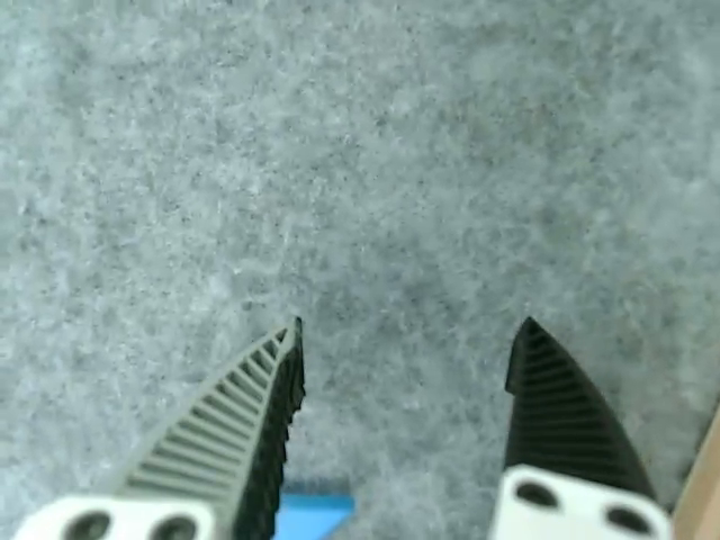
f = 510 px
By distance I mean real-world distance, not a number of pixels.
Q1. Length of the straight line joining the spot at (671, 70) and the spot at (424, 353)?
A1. The distance separating the spot at (671, 70) and the spot at (424, 353) is roughly 10.4cm.

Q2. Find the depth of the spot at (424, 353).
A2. The distance between the lens and the spot at (424, 353) is 14.5cm.

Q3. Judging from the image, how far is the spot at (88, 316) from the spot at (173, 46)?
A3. A straight line from the spot at (88, 316) to the spot at (173, 46) would be 7.7cm long.

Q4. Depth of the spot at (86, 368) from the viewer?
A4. From the viewpoint of this photo, the spot at (86, 368) is 14.2cm away.

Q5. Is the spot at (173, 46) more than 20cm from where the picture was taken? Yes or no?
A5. No

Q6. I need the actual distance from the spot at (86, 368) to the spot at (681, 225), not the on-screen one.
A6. The segment joining the spot at (86, 368) and the spot at (681, 225) has a length of 17.2cm.

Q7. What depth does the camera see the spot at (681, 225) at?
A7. In camera coordinates, the spot at (681, 225) has a depth of 14.5cm.

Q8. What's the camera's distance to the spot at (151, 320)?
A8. From the lens, the spot at (151, 320) is about 14.1cm away.

